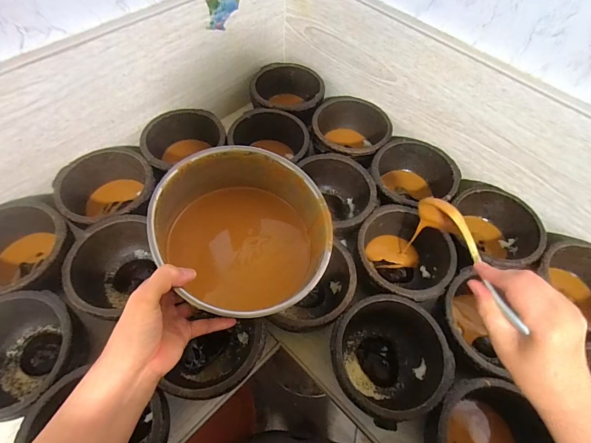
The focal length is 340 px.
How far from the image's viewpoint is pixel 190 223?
45.0 cm

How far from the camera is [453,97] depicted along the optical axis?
0.533 meters

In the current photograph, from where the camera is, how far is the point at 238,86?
0.698m

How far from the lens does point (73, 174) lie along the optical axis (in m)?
0.543

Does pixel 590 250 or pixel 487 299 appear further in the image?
pixel 590 250

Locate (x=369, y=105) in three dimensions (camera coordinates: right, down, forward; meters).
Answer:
(0.144, -0.225, 0.654)

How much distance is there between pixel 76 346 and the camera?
418 mm

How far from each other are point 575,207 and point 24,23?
777 mm

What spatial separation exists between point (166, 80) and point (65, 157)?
0.204 m

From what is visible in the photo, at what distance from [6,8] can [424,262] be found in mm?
640

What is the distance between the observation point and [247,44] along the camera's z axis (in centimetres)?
64.0

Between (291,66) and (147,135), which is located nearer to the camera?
(147,135)

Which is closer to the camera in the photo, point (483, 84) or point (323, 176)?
point (483, 84)

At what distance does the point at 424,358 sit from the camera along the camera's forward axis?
468 mm

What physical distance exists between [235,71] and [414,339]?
0.578 metres

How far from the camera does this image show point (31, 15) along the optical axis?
0.399 meters

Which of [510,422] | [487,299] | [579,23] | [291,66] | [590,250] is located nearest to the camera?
[487,299]

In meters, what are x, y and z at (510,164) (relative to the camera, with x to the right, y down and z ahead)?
(0.340, -0.091, 0.534)

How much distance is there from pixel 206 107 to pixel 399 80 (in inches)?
14.55

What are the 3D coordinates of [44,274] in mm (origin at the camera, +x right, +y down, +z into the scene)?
(-339, 72, 456)

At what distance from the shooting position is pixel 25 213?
0.526m

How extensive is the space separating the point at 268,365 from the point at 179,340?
1.035 metres

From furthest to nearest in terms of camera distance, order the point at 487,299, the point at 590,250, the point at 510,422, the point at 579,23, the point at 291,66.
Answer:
the point at 291,66
the point at 590,250
the point at 510,422
the point at 579,23
the point at 487,299
